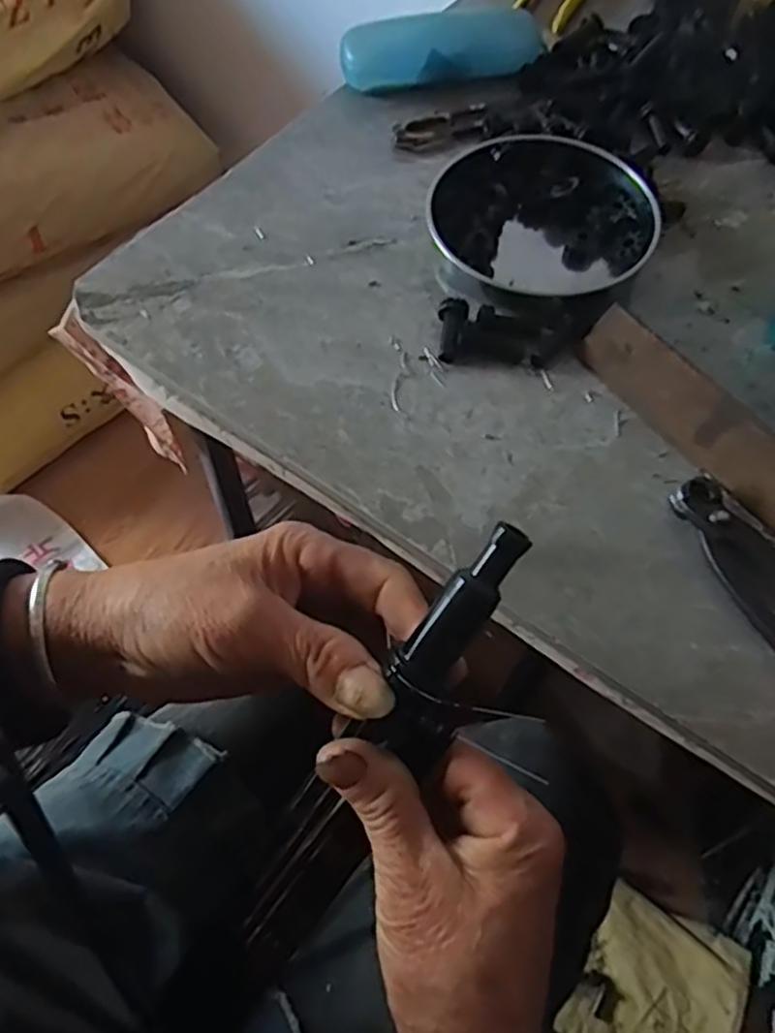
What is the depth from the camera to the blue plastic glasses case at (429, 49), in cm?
55.4
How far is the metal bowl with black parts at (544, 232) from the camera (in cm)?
46.8
